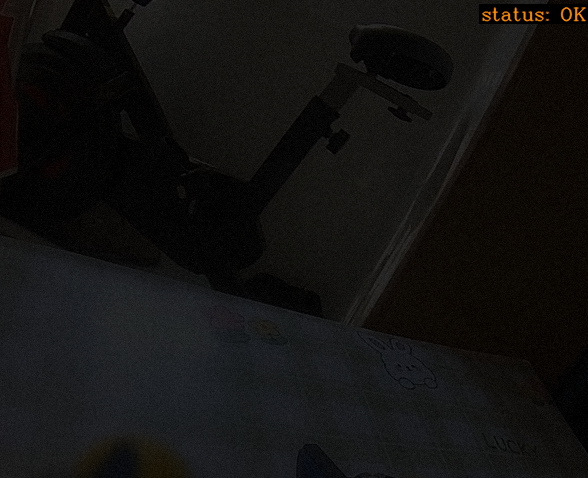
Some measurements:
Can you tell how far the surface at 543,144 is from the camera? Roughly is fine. 58 centimeters
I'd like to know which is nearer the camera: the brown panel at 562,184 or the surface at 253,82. The brown panel at 562,184
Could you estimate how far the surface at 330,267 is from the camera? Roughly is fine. 145 centimeters
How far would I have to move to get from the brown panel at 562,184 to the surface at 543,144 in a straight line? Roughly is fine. 6 centimeters
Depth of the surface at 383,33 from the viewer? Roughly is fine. 77 centimeters
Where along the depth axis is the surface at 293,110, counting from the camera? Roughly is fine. 128 centimeters
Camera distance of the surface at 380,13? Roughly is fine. 112 centimeters
